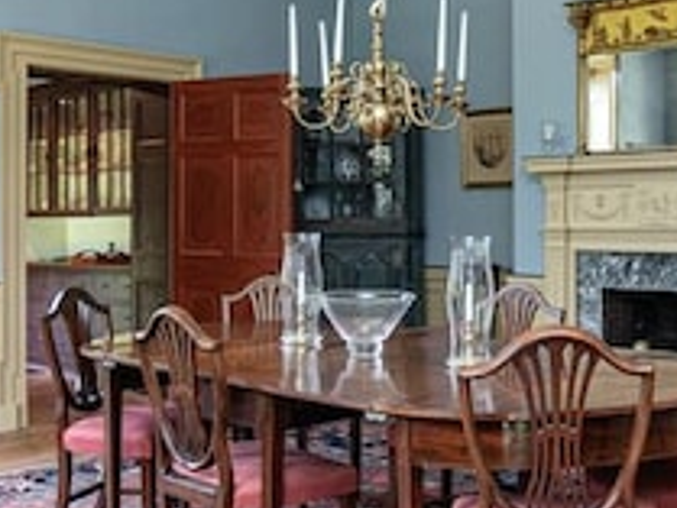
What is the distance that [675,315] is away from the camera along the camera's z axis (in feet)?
17.8

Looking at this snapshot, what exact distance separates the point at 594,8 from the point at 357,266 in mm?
2306

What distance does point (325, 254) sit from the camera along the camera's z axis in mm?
6722

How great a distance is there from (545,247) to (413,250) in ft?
4.48

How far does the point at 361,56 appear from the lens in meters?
7.56

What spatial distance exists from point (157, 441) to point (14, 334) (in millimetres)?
2988

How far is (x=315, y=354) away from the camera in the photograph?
3471mm

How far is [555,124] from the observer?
5.75 meters

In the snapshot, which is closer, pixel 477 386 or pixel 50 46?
pixel 477 386

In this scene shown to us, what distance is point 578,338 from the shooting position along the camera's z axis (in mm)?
2246

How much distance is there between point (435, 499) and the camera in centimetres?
430

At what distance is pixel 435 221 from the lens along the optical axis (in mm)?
7101

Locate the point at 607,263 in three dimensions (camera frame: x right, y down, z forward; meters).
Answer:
(1.45, 0.05, 5.44)

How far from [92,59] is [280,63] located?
1.46 meters

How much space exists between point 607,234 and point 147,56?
3.08 metres

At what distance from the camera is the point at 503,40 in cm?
668

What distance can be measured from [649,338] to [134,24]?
11.9 ft

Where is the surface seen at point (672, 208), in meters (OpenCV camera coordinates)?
(1.71, -0.23, 5.12)

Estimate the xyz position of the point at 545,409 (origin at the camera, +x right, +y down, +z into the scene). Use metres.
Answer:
(0.48, 0.35, 2.34)
